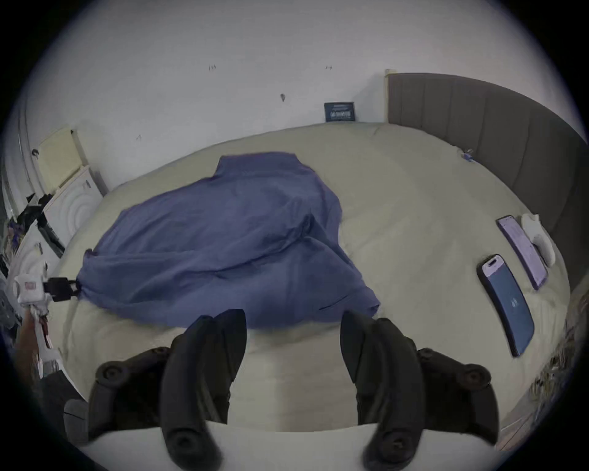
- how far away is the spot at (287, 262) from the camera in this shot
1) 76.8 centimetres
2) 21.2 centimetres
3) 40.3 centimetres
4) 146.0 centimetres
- 2)
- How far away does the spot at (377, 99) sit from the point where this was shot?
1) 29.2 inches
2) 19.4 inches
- 1)
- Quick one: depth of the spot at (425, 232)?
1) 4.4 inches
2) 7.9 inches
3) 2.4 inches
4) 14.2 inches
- 2)
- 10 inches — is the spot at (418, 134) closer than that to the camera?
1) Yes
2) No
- 2)
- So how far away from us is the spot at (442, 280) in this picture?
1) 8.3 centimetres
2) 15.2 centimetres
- 2)
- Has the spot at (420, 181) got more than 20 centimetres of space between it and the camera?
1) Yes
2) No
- 1)
